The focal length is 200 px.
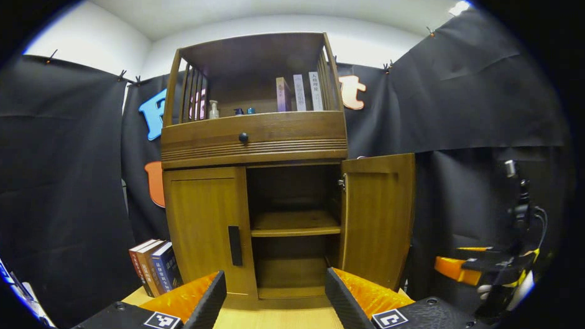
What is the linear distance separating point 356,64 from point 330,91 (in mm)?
702

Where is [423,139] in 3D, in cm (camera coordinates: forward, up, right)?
(87.5, 17.1, 68.7)

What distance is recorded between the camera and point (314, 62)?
74.7cm

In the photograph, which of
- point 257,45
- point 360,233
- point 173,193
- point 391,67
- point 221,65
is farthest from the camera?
point 391,67

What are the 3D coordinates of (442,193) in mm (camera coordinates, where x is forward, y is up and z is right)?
(738, -129, 718)

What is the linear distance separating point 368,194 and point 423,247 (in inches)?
32.20

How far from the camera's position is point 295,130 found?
1.675ft

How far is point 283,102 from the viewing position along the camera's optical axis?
0.72m

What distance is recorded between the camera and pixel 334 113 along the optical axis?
0.52m

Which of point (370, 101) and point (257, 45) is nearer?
point (257, 45)

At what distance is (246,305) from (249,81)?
1089 mm

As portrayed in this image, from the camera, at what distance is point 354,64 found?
1.09m

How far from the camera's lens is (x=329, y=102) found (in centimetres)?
64.9

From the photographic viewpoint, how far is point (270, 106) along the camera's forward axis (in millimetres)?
895

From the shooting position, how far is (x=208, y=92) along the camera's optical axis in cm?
85.0

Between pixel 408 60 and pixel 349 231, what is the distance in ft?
3.62

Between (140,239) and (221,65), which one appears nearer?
(221,65)

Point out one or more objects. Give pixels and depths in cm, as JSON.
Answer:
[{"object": "shoe cabinet", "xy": [256, 146], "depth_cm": 50.6}]
